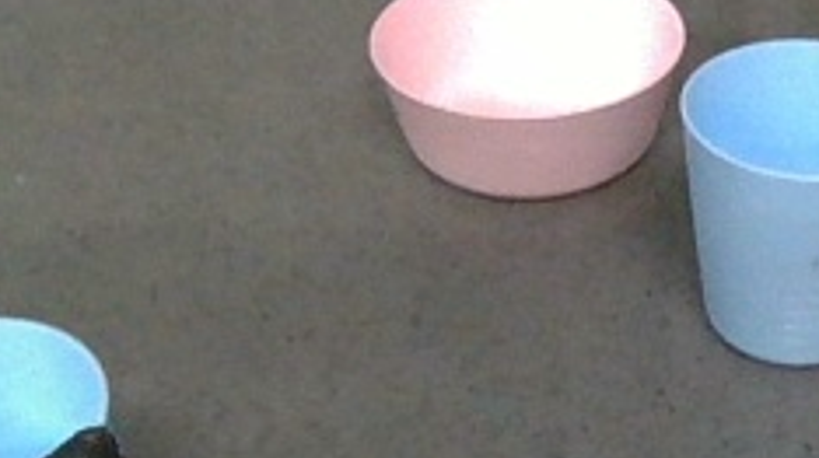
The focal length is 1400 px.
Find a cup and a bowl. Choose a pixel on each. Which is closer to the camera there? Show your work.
Cup: at (806, 131), depth ≈ 46.0 cm
Bowl: at (526, 71), depth ≈ 59.1 cm
Compare the depths: 46.0 < 59.1
Closer to the camera: cup
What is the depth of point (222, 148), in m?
0.560
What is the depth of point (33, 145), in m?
0.565
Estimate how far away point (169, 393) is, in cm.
44.0
